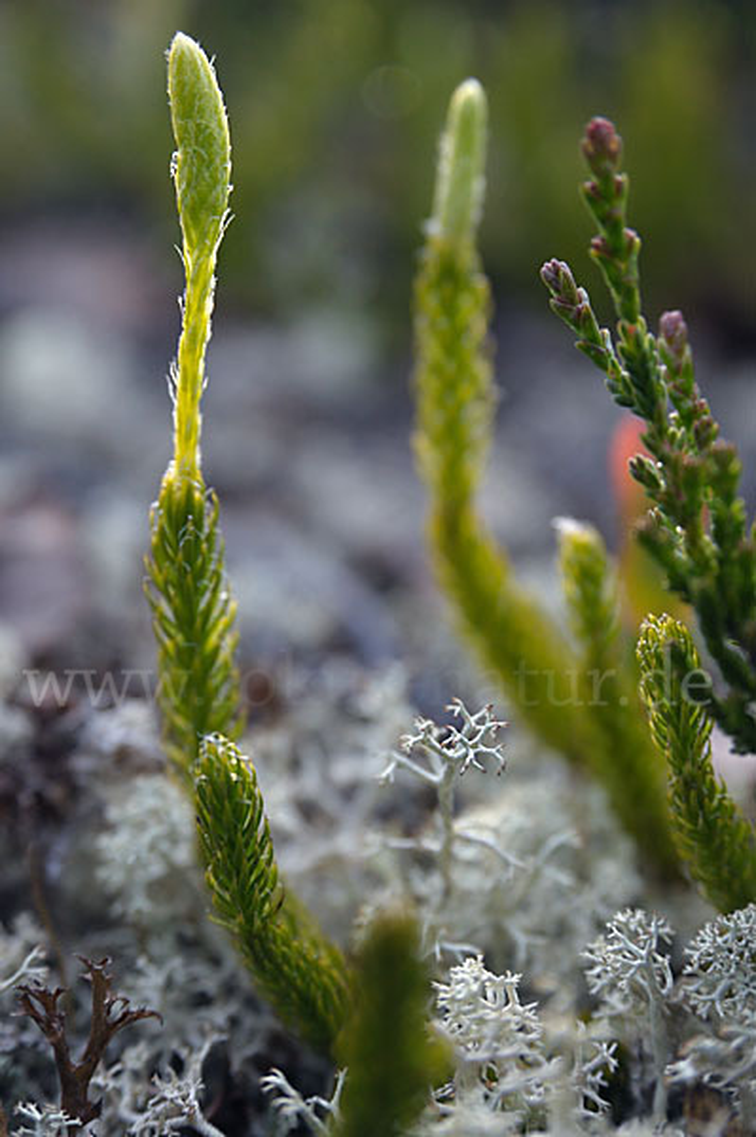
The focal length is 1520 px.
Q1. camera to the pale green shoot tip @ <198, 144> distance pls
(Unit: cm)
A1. 14

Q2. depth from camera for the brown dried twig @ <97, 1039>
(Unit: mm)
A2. 141

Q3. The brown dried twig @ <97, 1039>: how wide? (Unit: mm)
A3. 13

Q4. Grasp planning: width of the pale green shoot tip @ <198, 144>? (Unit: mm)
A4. 5

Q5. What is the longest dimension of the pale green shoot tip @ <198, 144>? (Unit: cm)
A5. 2

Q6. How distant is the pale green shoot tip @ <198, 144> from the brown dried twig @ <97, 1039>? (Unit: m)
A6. 0.08

